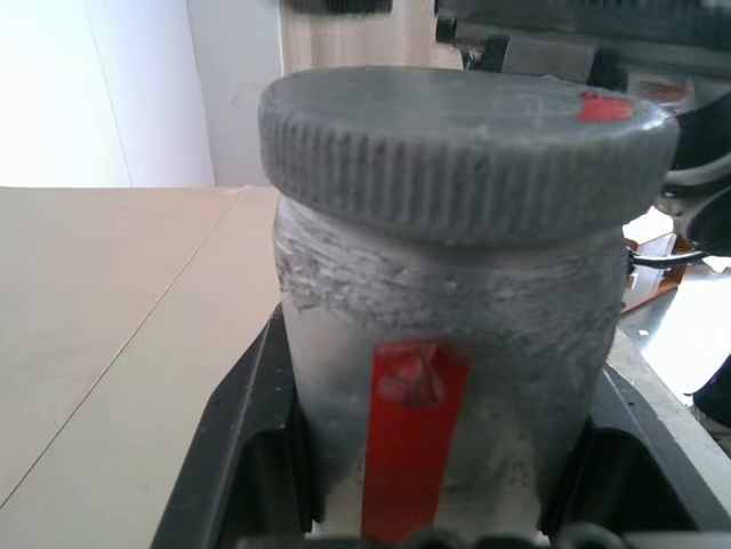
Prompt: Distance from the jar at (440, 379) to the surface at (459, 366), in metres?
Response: roughly 0.003 metres

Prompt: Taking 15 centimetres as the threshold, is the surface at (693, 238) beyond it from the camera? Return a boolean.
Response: True

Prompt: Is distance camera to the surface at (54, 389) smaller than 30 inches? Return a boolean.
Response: True

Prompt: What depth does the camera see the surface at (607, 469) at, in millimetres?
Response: It's 62 millimetres away.

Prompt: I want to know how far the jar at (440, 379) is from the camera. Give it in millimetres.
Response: Roughly 59 millimetres.

